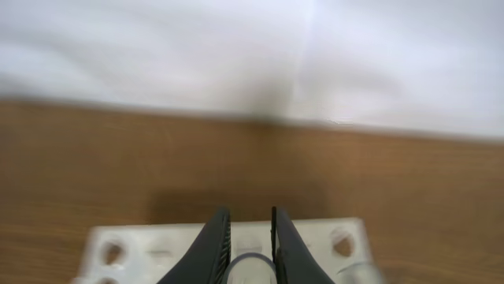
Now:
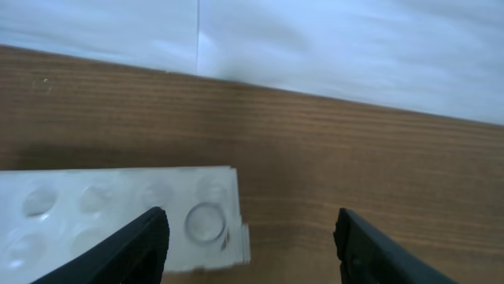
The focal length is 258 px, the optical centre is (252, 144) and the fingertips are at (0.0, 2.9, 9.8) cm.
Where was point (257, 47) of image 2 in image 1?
[351, 94]
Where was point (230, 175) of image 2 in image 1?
[358, 226]
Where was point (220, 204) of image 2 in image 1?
[354, 254]
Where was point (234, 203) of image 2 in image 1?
[366, 253]
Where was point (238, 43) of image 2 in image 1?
[333, 92]
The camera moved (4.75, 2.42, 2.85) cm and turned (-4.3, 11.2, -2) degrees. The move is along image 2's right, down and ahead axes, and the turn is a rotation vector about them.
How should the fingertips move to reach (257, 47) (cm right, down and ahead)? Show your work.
Match in image 1: (351, 94)
Lens distortion: small
Without the rotation = (351, 94) rotated by (4.3, -11.2, 2) degrees = (300, 79)
Disparity in x = 300 − 257 = 43 px
Pixels from centre = 300 − 252 = 48 px
Depth = (focal length × move right − pixels from centre × move ahead) / disparity = (258 × 4.75 − 48 × 2.85) / 43 = (1225.5 − 136.8) / 43 = 1088.7 / 43 = 25.3 cm
Right of the camera = (x − centre x) × depth / focal length = (257 − 252) × 25.3 / 258 = 0.5 cm
Down from the camera = (y − centre y) × depth / focal length = (47 − 144) × 25.3 / 258 = -9.5 cm
From the fingertips = (right, down, depth) − fingertips = (0.5, -9.5, 25.3) − (0.0, 2.9, 9.8) = (0.5, -12.4, 15.5) cm
If I closed now, would that point be between the fingertips? no
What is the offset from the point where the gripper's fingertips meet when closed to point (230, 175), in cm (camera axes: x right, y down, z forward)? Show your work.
Match in image 1: (358, 226)
Lens distortion: small
Without the rotation = (358, 226) rotated by (4.3, -11.2, 2) degrees = (299, 204)
Disparity in x = 299 − 230 = 69 px
Pixels from centre = 299 − 252 = 47 px
Depth = (focal length × move right − pixels from centre × move ahead) / disparity = (258 × 4.75 − 47 × 2.85) / 69 = (1225.5 − 133.95) / 69 = 1091.55 / 69 = 15.8 cm
Right of the camera = (x − centre x) × depth / focal length = (230 − 252) × 15.8 / 258 = -1.3 cm
Down from the camera = (y − centre y) × depth / focal length = (175 − 144) × 15.8 / 258 = 1.9 cm
From the fingertips = (right, down, depth) − fingertips = (-1.3, 1.9, 15.8) − (0.0, 2.9, 9.8) = (-1.3, -1.0, 6.0) cm
If I closed now, would that point be between the fingertips? no
